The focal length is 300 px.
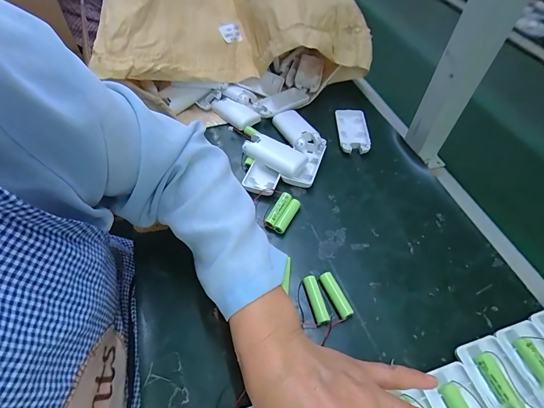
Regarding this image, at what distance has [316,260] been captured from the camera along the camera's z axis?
360 mm

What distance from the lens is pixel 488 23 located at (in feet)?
0.972

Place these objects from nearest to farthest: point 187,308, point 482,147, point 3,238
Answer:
point 3,238, point 187,308, point 482,147

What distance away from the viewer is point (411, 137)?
0.455m

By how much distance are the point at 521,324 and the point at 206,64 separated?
0.526m

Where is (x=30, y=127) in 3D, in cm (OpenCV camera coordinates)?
(-14.1, -4.5, 17.7)

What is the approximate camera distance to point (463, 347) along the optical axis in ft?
0.946

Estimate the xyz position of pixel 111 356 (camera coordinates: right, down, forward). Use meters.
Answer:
(-0.136, 0.130, 0.258)

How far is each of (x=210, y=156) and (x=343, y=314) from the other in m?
0.209

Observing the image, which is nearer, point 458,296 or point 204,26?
point 458,296

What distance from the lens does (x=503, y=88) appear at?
2.030ft

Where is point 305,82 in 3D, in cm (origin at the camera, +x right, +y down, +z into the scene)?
(5.9, -21.7, 54.0)

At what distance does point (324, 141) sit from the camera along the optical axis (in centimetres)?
45.3

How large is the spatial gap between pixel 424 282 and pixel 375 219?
0.302 ft

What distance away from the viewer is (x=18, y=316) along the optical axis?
0.169 meters

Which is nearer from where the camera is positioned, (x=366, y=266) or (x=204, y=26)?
(x=366, y=266)

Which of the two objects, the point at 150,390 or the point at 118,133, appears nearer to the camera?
the point at 118,133

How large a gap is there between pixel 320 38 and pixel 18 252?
0.442 meters

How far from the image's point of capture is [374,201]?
0.409 meters

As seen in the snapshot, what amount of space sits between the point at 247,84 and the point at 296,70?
0.097 metres

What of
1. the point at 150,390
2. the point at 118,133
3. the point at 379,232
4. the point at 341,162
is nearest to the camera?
the point at 118,133

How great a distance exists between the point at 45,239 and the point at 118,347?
136mm

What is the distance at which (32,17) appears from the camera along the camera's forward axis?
7.39 inches
